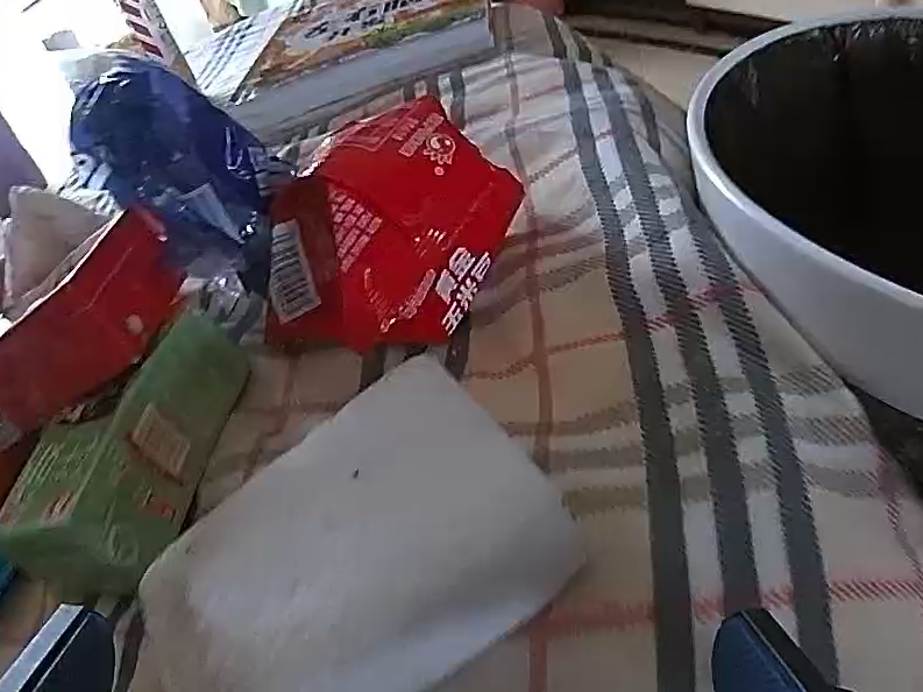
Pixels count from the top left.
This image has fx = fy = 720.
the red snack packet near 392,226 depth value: 19 centimeters
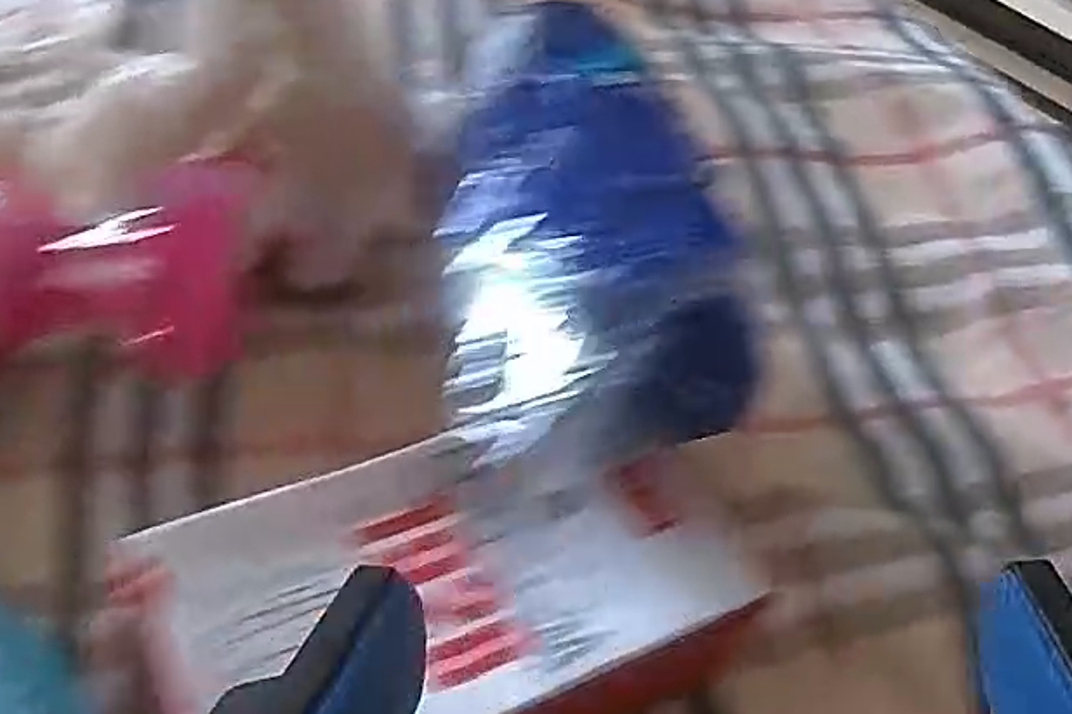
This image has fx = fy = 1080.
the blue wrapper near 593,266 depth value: 14 centimeters
